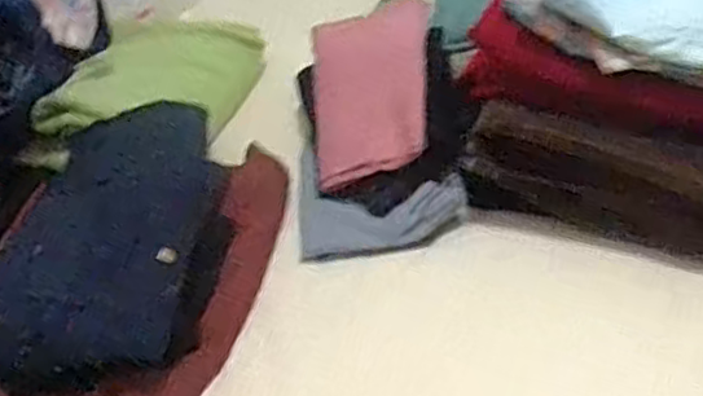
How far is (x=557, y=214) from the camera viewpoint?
728 mm

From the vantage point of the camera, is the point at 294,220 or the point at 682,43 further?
the point at 294,220

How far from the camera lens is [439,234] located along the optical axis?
29.04 inches

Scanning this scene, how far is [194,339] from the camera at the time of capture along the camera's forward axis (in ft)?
2.146

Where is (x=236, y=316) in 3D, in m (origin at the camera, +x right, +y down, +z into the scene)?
(-0.094, 0.097, 0.678)

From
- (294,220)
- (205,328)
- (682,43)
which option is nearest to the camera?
(682,43)

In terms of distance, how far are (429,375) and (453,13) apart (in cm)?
41.4

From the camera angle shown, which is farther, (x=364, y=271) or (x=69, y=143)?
(x=69, y=143)

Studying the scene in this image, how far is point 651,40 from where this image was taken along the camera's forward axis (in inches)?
23.68

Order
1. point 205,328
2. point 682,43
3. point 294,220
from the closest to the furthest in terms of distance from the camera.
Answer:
point 682,43, point 205,328, point 294,220

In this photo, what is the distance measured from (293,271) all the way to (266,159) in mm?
142

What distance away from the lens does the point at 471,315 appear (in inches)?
27.48

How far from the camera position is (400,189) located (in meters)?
0.732

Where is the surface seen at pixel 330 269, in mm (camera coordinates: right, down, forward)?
(-18, 62, 715)

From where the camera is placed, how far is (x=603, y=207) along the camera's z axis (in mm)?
711

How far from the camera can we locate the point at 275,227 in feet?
2.463

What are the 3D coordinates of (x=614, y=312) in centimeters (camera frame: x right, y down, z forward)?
(22.7, 9.9, 69.5)

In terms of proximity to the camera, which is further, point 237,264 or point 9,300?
point 237,264

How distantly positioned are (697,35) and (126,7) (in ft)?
2.303

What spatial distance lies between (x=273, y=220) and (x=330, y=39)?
0.206 meters

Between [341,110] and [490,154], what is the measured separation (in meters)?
0.150

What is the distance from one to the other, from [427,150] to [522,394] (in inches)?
8.88

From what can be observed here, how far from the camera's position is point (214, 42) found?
0.885 m
